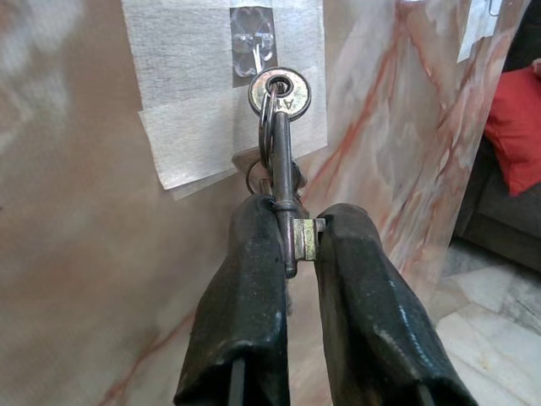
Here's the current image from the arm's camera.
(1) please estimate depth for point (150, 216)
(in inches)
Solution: About 5.0 inches.
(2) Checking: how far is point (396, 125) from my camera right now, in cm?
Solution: 27.3 centimeters, roughly.
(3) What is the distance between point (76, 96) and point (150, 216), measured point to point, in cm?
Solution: They're about 4.8 centimeters apart.
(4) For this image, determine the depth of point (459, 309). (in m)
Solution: About 1.057 meters.
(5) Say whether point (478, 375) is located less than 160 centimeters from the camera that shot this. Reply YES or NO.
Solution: YES.
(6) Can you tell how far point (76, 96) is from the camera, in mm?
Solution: That's 96 millimeters.
